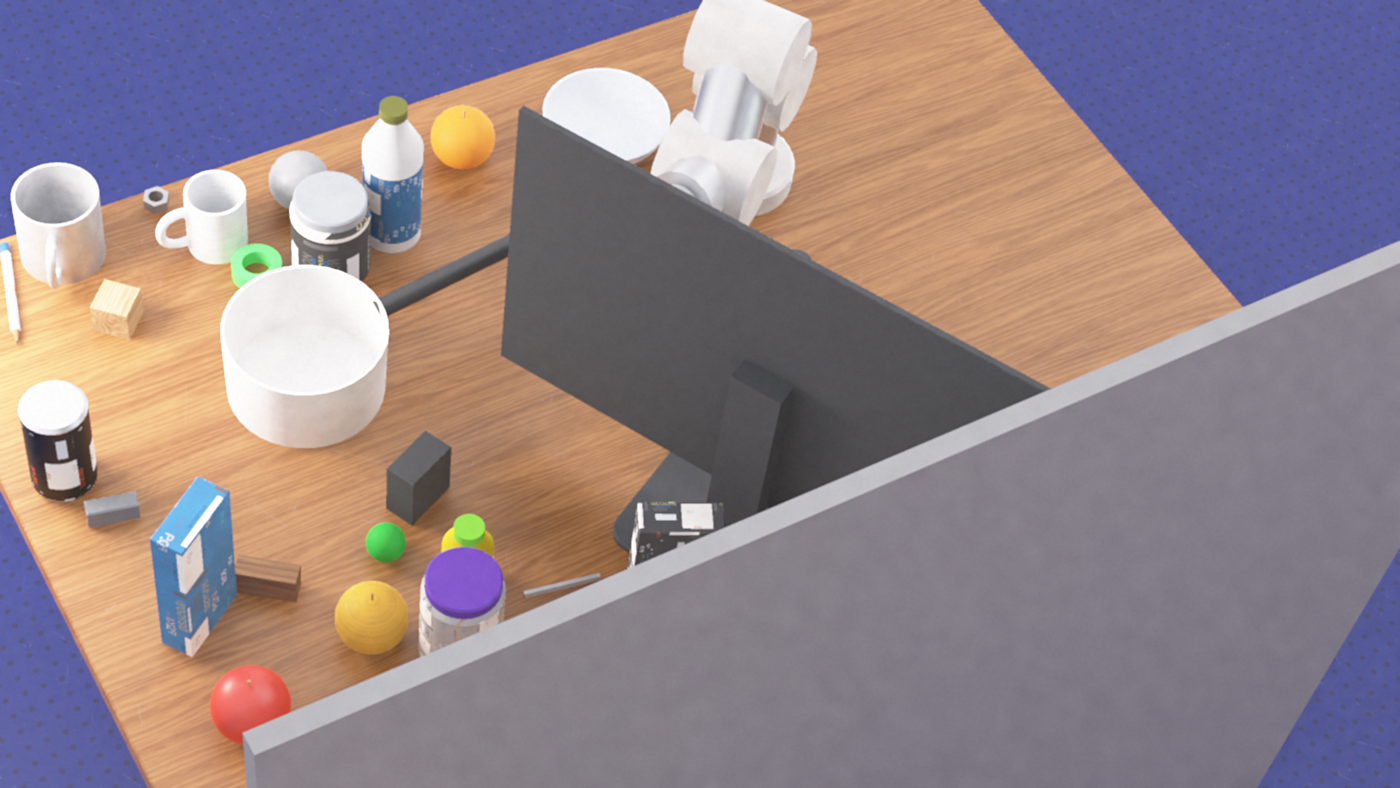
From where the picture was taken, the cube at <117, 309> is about 2.61 m away.
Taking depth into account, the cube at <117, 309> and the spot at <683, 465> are 0.62 m apart.
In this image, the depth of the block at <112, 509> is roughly 2.48 m.
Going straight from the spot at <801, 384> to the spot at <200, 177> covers 0.76 m.
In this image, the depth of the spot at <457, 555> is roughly 2.36 m.
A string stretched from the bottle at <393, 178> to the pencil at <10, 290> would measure 0.42 m.
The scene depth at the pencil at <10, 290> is 2.65 m.
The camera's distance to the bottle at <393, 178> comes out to 2.65 m.
